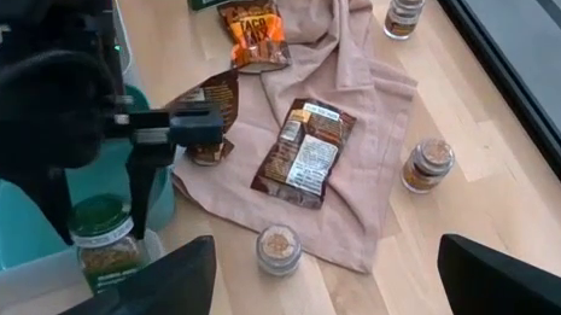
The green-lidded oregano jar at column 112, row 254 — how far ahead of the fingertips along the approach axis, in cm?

14.9 centimeters

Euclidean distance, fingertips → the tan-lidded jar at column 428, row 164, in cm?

30.3 centimeters

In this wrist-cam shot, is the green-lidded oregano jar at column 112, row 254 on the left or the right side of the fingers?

left

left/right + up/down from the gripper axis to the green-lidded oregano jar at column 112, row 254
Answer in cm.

13.8 centimeters left, 8.8 centimeters down

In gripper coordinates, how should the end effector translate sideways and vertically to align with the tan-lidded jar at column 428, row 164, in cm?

12.4 centimeters right, 5.9 centimeters down

